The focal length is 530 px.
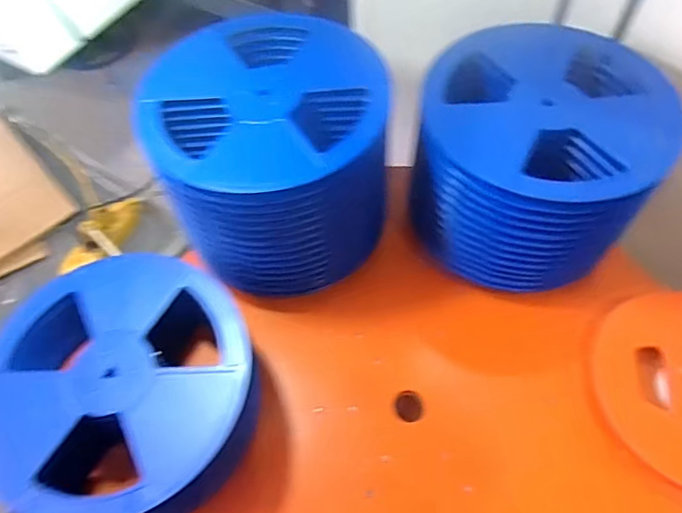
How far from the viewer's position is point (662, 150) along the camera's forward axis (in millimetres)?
625

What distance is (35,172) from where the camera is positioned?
108.4 cm

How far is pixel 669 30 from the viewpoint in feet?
2.520

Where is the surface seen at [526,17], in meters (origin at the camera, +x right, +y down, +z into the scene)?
(0.293, -0.379, 0.839)

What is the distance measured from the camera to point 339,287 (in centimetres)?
88.2

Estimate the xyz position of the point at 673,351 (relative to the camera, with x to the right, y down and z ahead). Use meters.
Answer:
(0.453, 0.129, 0.740)

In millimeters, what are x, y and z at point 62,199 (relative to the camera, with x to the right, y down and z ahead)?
(-581, -118, 1086)

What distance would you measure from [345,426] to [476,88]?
1.674 feet

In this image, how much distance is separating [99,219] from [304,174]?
0.500 meters

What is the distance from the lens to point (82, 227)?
879 millimetres

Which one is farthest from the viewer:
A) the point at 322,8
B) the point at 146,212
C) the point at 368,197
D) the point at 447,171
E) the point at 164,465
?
the point at 322,8

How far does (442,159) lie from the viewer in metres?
0.677

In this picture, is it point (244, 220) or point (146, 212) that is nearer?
point (244, 220)

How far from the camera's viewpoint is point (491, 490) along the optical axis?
27.09 inches

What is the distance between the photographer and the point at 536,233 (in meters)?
0.693

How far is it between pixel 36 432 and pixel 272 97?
1.594ft

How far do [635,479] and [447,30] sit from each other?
73.4 cm

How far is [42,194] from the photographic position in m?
1.072

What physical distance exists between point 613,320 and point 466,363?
0.699 ft

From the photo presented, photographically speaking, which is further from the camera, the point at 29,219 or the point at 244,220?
the point at 29,219

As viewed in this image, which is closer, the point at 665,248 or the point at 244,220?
the point at 244,220

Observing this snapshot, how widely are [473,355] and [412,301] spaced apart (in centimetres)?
13.2

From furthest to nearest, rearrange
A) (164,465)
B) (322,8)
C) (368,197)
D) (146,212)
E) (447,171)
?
1. (322,8)
2. (146,212)
3. (368,197)
4. (447,171)
5. (164,465)
